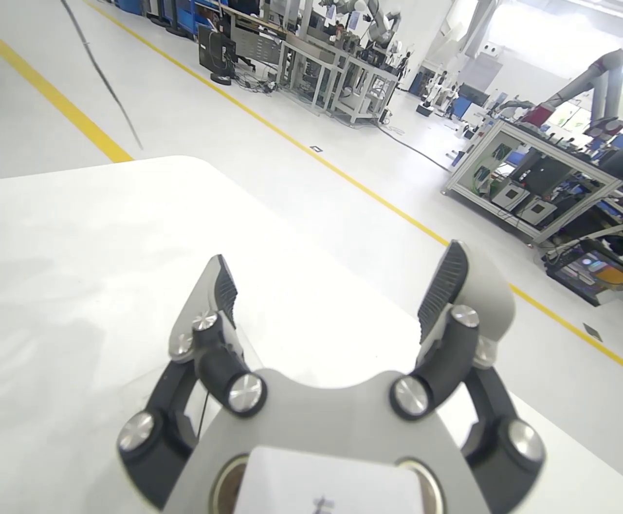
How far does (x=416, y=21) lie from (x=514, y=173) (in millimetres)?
4833

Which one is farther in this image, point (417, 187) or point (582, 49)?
point (582, 49)

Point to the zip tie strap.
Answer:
[106,82]

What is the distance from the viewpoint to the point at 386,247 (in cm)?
159.5

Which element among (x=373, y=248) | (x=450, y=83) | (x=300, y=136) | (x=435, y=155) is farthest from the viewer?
(x=450, y=83)

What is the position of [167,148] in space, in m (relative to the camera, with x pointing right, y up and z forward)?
(-1.137, 0.643, 1.514)

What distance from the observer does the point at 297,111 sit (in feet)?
10.01

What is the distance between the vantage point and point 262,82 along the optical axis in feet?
10.72

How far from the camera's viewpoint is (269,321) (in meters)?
0.28

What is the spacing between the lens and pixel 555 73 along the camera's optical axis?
4.60 m

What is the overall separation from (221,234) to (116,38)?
4.05m

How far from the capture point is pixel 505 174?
2.70 m

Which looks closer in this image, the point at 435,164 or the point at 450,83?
the point at 435,164

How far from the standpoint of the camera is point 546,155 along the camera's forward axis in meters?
2.40

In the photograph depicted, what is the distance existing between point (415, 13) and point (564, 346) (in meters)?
6.74

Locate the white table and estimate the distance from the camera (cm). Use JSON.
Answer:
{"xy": [122, 253], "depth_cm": 26.7}

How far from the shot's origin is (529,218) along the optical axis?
2.44m

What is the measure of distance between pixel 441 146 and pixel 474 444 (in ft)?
18.59

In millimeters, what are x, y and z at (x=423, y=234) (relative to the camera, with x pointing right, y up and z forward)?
(820, 52, 1906)
